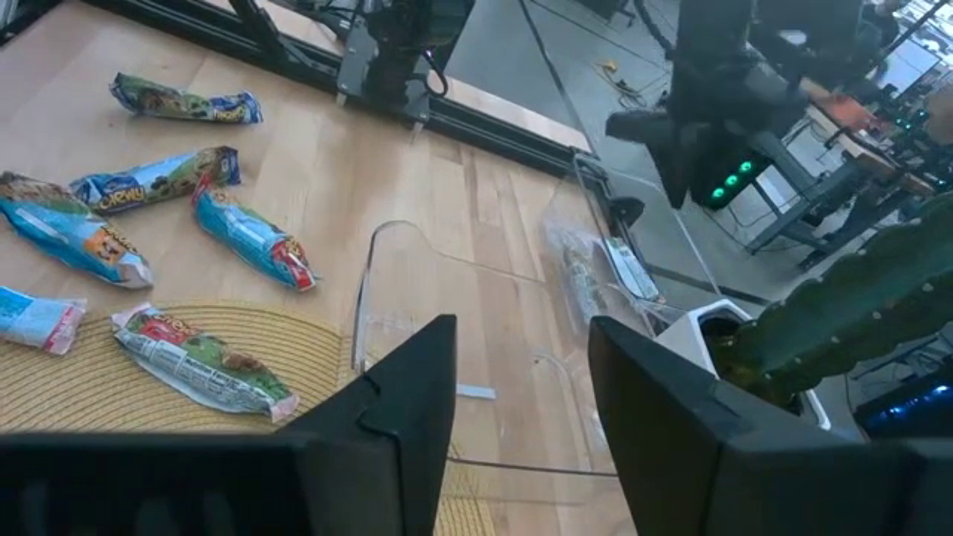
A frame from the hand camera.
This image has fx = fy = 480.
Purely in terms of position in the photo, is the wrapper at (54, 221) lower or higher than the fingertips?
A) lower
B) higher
B
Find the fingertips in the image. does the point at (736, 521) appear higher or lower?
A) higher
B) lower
B
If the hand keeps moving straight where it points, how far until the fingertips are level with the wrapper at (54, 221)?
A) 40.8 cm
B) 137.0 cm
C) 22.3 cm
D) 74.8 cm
C
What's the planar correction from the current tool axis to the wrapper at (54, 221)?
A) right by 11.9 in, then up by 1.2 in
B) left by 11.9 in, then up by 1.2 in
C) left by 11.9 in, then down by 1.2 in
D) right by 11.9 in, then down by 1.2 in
C
